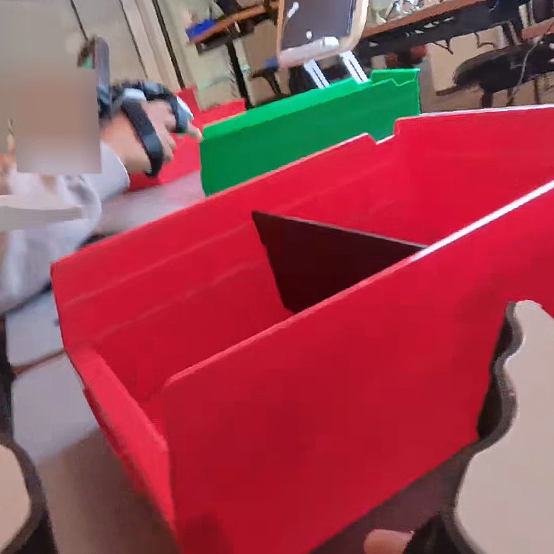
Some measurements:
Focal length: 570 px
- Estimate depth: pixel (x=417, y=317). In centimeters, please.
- ~20.6 cm
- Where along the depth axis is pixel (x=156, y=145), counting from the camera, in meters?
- ~0.787 m
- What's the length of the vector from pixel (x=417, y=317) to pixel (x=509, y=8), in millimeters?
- ~2490 mm
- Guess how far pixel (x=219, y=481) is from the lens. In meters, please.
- ~0.180 m
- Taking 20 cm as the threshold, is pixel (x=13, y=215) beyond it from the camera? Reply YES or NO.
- YES
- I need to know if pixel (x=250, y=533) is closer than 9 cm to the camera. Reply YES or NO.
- NO
